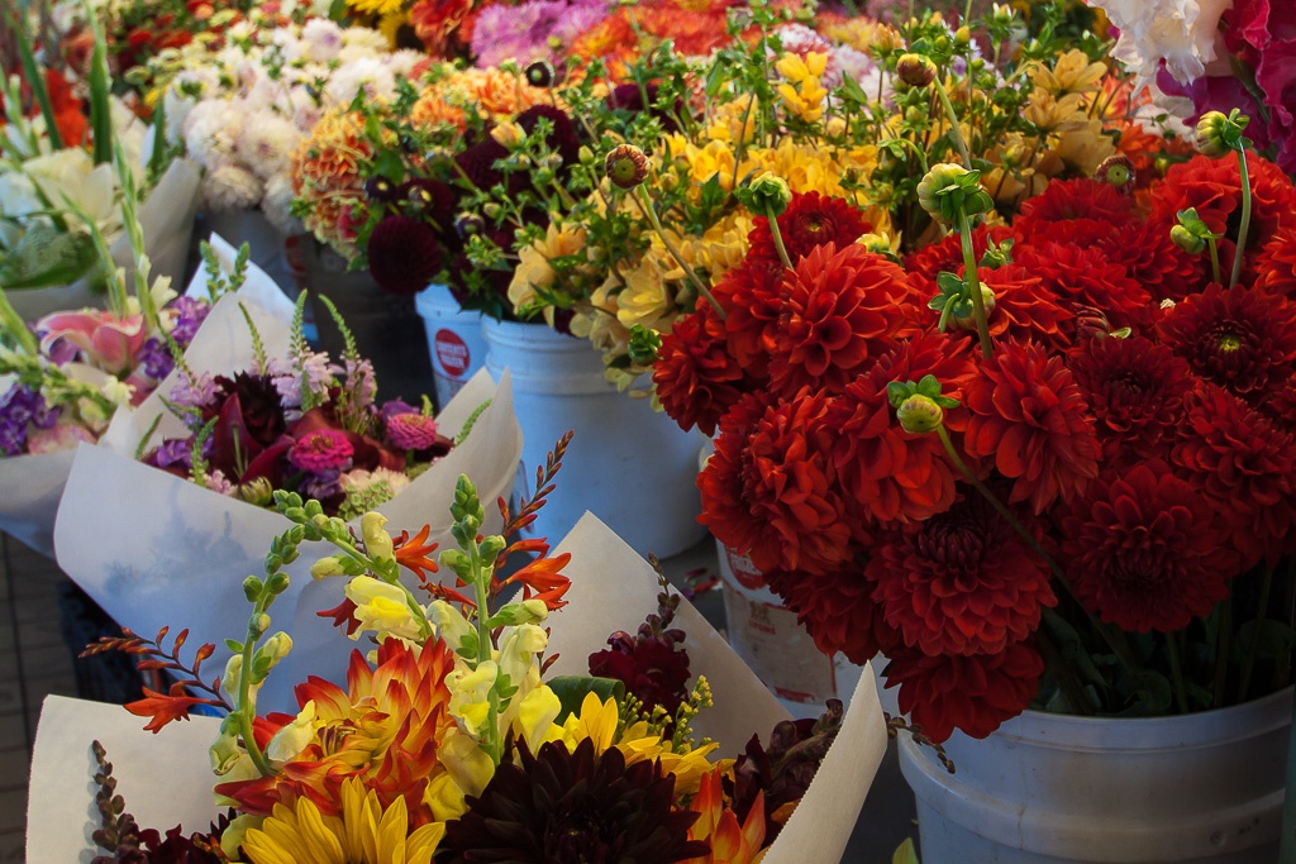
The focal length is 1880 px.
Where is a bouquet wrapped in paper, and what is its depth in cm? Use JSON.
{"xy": [246, 472], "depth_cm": 175.3}
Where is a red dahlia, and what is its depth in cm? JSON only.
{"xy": [892, 449], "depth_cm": 111.3}
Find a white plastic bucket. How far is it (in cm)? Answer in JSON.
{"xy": [604, 443], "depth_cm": 213.4}
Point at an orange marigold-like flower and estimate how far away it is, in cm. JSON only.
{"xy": [365, 734], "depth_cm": 109.8}
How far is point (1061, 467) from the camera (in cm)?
112.3
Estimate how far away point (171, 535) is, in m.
1.512
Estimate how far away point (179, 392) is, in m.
1.853
